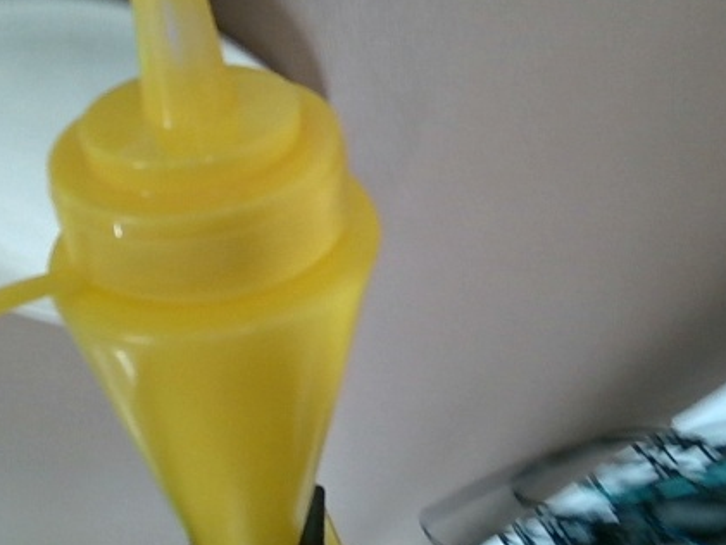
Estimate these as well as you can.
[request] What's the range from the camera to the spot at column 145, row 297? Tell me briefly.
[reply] Its depth is about 3.6 inches.
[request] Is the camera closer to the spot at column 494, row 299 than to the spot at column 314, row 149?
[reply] no
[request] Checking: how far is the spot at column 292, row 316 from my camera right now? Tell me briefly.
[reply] I'd say 3.7 inches.
